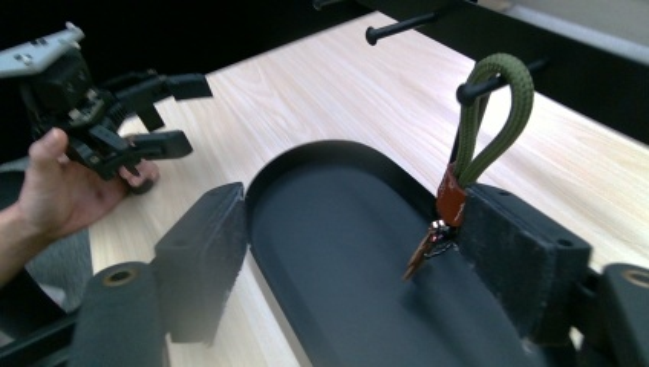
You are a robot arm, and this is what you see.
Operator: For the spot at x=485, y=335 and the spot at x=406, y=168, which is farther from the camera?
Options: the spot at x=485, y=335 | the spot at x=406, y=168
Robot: the spot at x=406, y=168
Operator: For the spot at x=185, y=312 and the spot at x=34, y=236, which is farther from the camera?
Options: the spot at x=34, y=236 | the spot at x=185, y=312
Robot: the spot at x=34, y=236
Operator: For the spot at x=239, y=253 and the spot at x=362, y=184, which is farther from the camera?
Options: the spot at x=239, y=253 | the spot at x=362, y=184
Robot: the spot at x=362, y=184
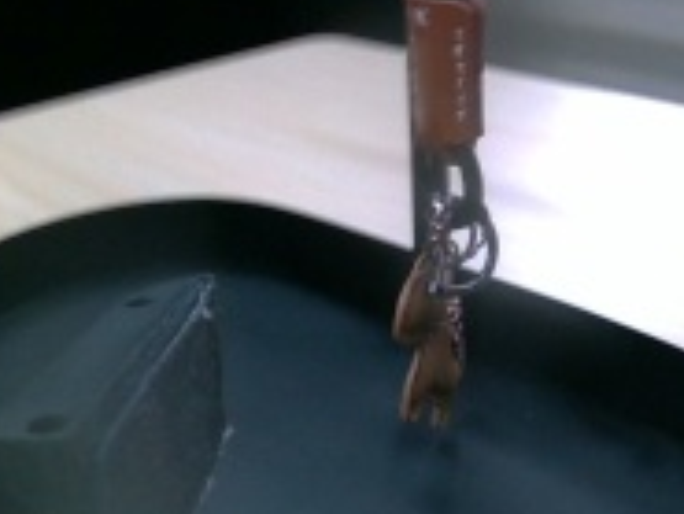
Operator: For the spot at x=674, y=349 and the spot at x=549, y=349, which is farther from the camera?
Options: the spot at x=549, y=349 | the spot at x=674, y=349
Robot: the spot at x=549, y=349
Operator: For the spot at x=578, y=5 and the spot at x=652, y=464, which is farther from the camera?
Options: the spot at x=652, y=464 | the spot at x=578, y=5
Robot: the spot at x=578, y=5
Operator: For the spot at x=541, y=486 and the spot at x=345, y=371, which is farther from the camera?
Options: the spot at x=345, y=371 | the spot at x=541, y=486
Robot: the spot at x=345, y=371
